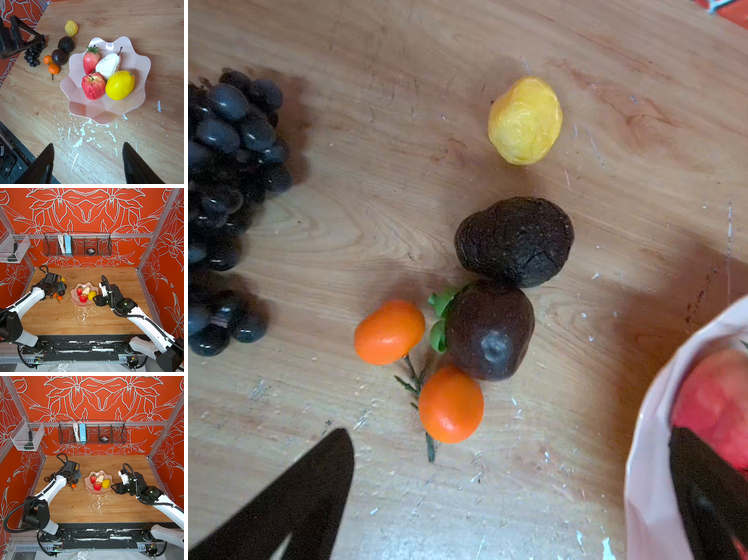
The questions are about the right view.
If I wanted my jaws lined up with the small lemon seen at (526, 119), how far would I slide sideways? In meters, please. 0.015 to the right
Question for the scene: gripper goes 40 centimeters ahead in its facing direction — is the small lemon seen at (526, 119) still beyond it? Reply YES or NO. NO
